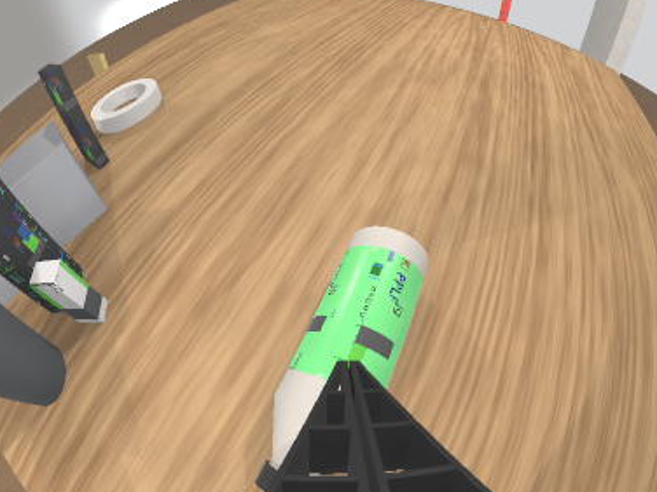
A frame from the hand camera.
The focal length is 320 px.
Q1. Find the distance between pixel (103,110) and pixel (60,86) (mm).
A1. ~168 millimetres

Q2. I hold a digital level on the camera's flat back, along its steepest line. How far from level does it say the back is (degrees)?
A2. ~33°

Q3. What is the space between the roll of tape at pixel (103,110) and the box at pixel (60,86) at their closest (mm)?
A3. ~39 millimetres

